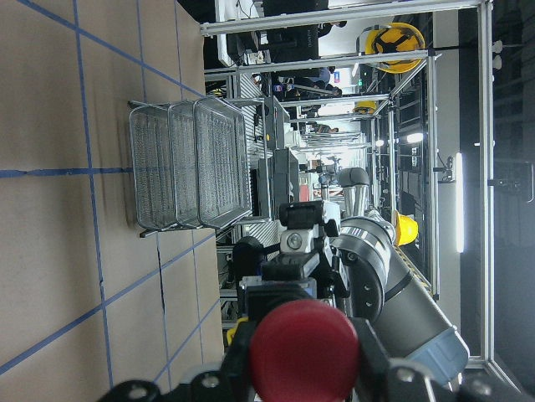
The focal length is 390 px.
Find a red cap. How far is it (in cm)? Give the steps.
Location: (303, 353)
Edge pixels: (250, 350), (359, 350)
Apparent size = 359 - 250 = 109 px
Actual size: about 3.4 cm
Distance = focal length * actual size / apparent size = 390 * 3.4 / 109 = 12.2 cm
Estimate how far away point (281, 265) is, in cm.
27.7
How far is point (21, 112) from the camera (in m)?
0.52
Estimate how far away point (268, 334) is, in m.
0.12
